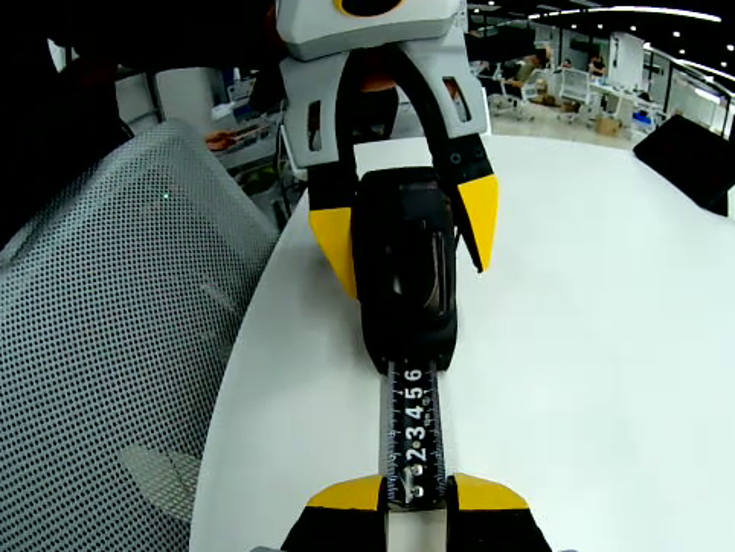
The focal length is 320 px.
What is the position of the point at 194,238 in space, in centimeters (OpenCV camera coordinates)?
(-14.3, -3.4, 23.8)

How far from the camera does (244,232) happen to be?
11.41 inches

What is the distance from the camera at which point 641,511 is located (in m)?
0.071

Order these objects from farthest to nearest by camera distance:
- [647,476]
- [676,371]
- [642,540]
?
[676,371], [647,476], [642,540]

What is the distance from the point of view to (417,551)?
8.9 cm

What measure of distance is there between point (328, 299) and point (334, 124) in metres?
0.105

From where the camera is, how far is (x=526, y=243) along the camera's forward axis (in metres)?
0.212

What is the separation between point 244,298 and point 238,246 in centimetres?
4.9

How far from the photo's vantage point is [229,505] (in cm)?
11.2

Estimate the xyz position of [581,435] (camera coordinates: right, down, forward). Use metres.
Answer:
(0.094, 0.069, 0.107)

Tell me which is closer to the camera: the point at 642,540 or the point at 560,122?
the point at 642,540

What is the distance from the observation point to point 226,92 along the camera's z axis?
2.326 m

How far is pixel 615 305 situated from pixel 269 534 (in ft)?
0.741

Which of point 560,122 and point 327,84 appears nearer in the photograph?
point 327,84

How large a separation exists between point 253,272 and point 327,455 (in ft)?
0.640

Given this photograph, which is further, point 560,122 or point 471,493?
point 560,122

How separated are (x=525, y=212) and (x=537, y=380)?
0.521 ft

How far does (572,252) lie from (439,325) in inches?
5.25

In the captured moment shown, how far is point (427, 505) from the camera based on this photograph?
0.096 meters

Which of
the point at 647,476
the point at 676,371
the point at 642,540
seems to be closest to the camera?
the point at 642,540

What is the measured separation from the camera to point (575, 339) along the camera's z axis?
5.74 inches

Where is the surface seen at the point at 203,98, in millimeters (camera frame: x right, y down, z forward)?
(-1495, -1590, 2288)

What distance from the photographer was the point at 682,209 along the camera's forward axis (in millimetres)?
230
